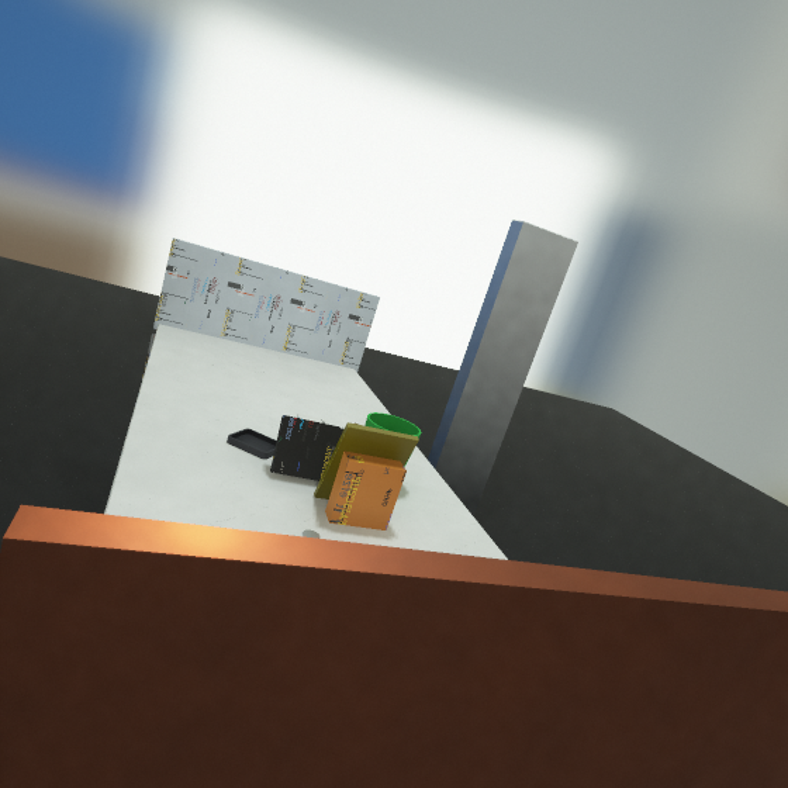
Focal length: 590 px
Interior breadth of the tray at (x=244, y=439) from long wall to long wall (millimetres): 56
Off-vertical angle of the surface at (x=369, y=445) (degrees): 21
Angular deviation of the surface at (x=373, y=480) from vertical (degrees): 0
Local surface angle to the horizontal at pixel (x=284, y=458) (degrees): 67
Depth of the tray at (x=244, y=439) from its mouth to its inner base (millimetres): 8
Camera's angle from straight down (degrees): 76
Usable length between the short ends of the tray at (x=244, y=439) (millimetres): 68
